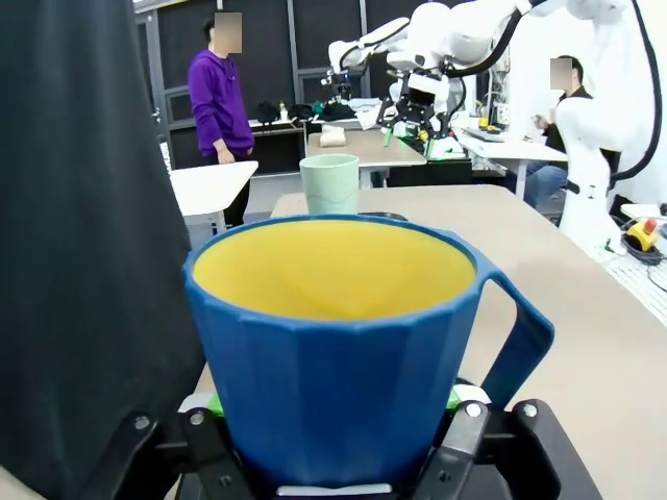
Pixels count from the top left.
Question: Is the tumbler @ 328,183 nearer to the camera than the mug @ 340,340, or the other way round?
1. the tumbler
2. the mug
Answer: 2.

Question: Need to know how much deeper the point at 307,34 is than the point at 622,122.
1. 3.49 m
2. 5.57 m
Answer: 1.

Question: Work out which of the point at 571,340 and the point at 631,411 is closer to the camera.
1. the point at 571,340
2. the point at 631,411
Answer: 2.

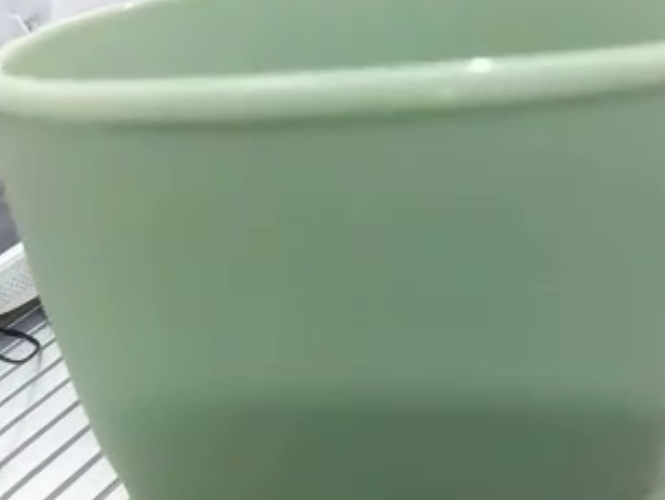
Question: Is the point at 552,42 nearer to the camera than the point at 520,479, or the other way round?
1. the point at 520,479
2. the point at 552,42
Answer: 1.

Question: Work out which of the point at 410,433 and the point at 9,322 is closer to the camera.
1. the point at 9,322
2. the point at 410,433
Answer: 2.

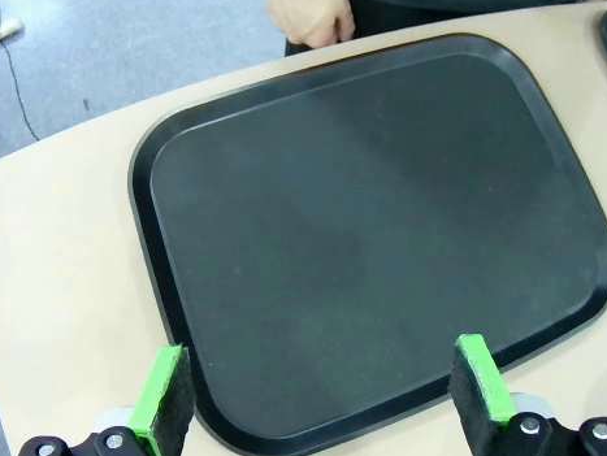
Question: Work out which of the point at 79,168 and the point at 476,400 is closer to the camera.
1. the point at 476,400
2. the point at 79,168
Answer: 1.

